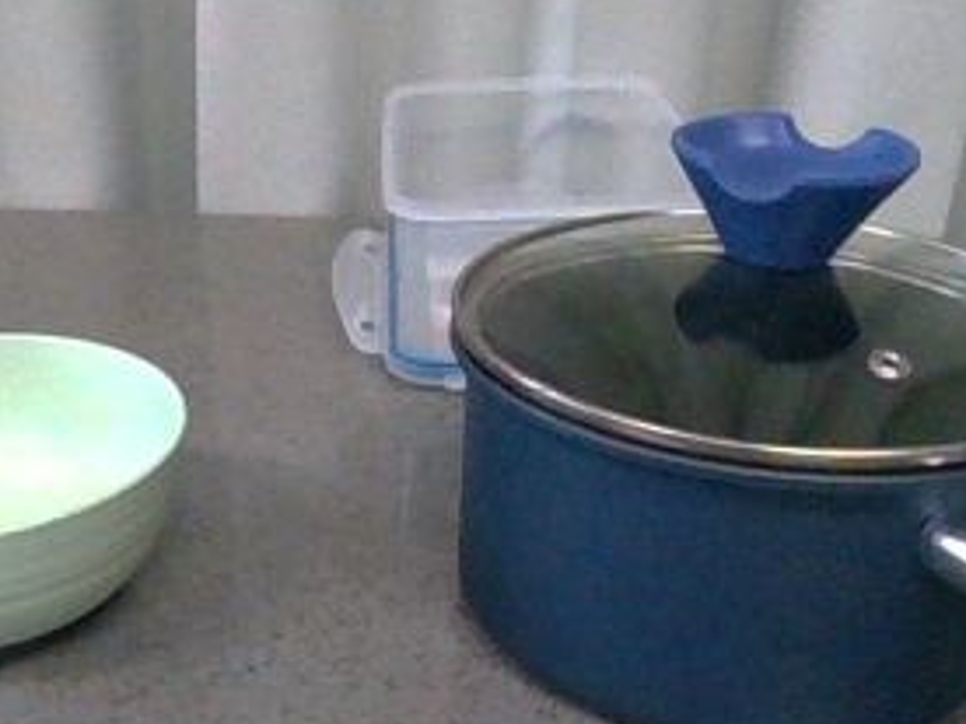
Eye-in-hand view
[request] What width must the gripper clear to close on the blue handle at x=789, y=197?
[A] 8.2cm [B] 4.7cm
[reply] [B]
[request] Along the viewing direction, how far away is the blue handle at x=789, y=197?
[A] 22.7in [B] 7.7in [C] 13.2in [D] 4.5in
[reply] [C]
